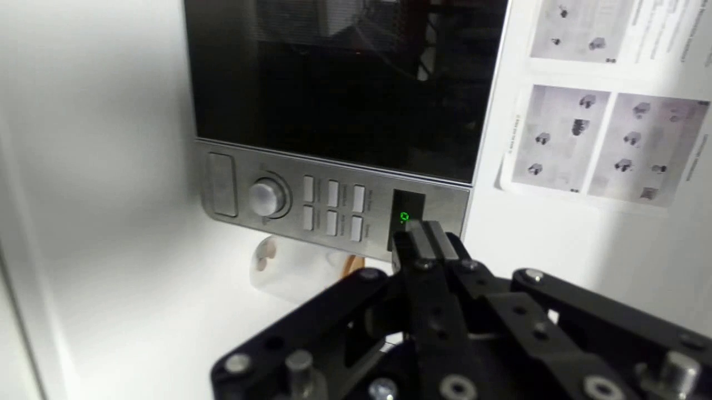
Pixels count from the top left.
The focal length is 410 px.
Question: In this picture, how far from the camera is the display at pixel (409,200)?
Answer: 29.5 centimetres.

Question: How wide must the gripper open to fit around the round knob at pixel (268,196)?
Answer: 3.1 centimetres.

